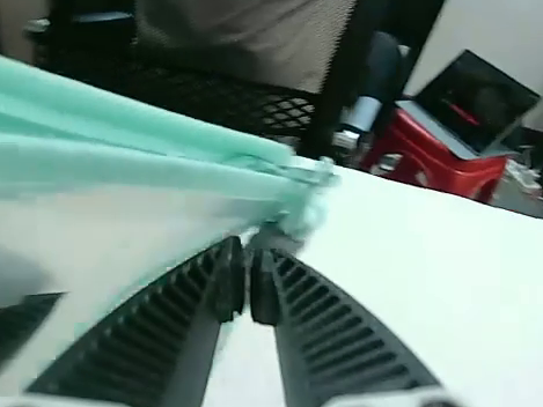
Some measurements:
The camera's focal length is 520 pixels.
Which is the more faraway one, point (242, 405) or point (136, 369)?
Point (242, 405).

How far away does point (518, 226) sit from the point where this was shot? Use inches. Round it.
Approx. 19 in.

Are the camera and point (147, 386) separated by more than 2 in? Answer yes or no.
Yes.

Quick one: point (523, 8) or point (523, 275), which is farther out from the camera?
Point (523, 8).

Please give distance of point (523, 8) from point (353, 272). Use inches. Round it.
Approx. 75 in.

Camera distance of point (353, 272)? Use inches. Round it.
Approx. 16 in.

